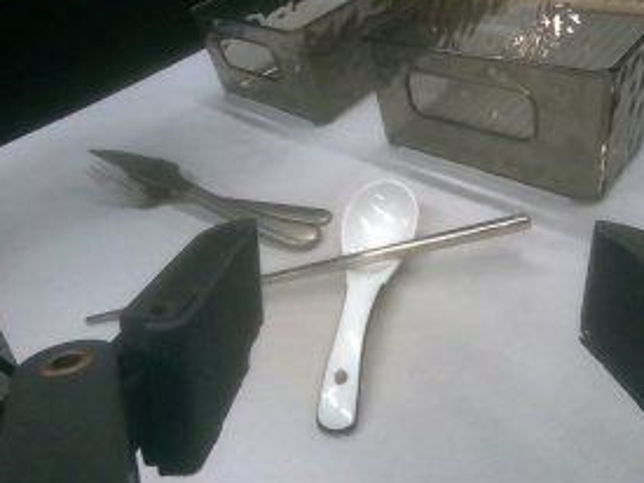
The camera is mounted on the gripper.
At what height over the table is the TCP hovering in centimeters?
11 cm
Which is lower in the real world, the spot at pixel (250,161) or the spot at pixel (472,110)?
The spot at pixel (250,161)
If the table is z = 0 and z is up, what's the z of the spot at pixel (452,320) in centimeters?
0 cm
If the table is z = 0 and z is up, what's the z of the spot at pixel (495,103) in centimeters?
5 cm
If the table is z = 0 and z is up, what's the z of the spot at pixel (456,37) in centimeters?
4 cm
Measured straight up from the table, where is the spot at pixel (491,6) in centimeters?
4 cm
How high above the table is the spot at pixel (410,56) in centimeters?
7 cm
